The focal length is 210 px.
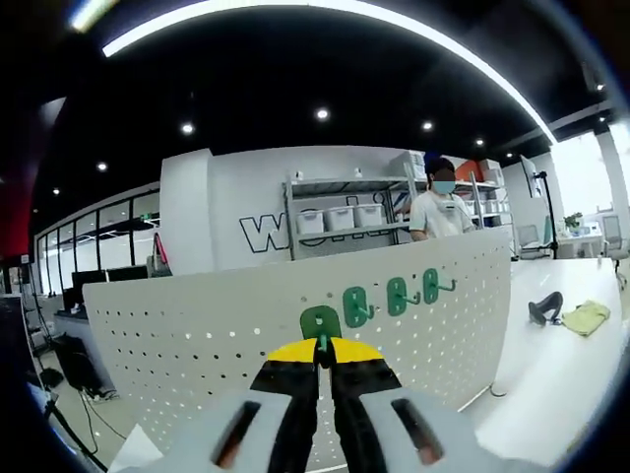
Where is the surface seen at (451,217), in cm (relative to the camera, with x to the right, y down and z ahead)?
(97.5, -17.9, 131.6)

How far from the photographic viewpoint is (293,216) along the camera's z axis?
2019 millimetres

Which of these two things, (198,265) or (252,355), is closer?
(252,355)

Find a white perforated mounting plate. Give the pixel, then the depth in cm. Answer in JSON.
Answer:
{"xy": [226, 345], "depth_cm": 17.8}

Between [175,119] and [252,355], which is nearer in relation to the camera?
[252,355]

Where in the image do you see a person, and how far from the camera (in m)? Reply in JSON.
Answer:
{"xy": [440, 207], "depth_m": 1.322}

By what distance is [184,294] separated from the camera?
6.77 inches

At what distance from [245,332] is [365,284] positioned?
0.433 ft

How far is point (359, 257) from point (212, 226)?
8.310 ft

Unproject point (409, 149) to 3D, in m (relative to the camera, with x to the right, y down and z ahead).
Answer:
(1.670, -1.703, 3.329)

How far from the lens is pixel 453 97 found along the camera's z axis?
2033 mm

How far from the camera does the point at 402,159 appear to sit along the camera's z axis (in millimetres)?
2627

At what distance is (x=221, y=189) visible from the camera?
2.468m

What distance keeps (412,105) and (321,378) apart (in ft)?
11.010

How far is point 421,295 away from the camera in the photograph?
0.224 metres

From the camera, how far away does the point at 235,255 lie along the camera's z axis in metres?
2.457

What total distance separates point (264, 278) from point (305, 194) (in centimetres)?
239.3

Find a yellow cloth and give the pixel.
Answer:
[586,317]

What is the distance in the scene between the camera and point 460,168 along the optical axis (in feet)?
10.902

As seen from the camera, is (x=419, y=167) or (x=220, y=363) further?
(x=419, y=167)
